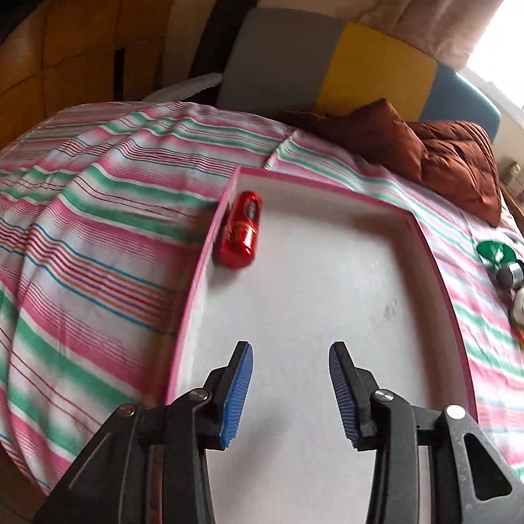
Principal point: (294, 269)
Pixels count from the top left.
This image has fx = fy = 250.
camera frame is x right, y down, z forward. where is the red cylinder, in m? (-0.033, -0.035, 0.163)
